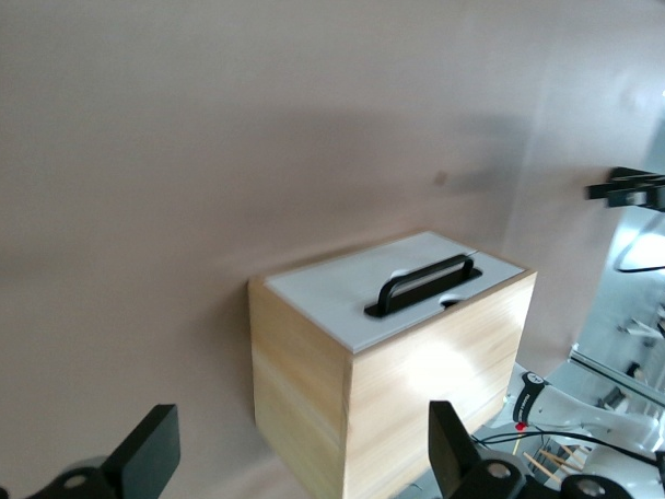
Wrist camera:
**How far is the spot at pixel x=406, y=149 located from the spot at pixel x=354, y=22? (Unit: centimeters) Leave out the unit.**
19.9

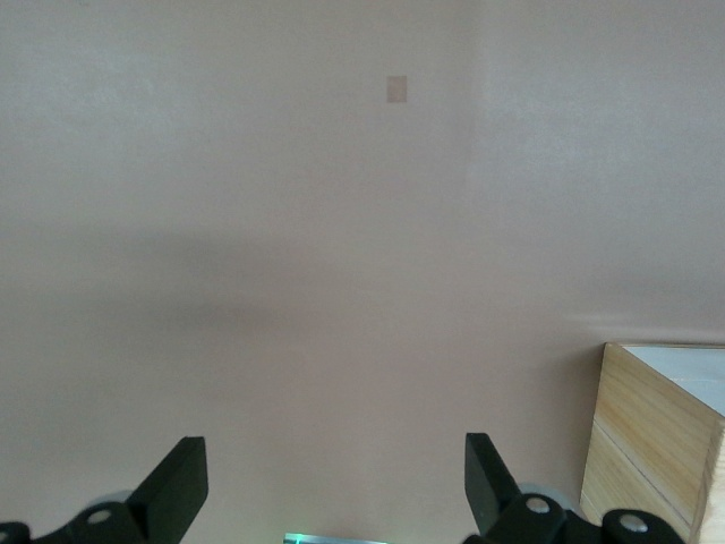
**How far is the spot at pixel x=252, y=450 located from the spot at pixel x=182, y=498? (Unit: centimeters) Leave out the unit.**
54.1

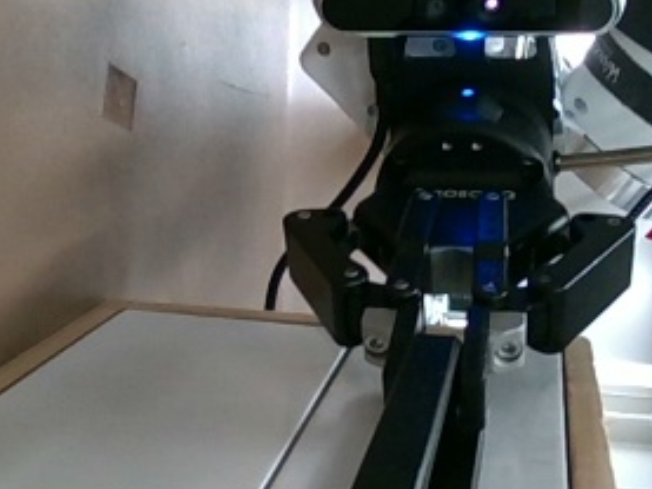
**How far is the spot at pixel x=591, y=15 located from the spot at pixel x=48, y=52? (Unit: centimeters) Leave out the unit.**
19.9

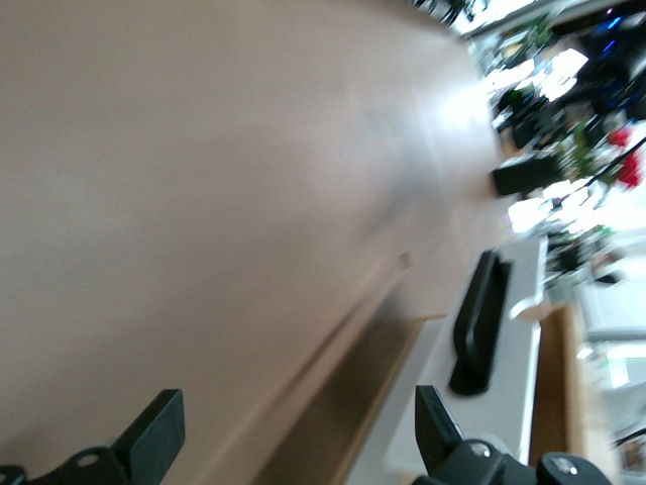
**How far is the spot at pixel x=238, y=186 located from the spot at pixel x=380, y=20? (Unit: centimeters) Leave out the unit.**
52.3

